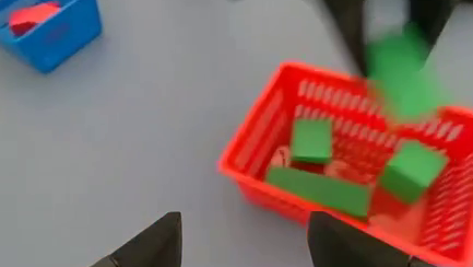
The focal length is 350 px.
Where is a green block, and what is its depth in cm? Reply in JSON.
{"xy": [339, 195], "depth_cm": 25.4}
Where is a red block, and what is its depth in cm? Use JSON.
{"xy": [31, 15], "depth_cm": 42.2}
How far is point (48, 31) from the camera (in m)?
0.36
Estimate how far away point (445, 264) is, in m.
0.18
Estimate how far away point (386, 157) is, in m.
0.28
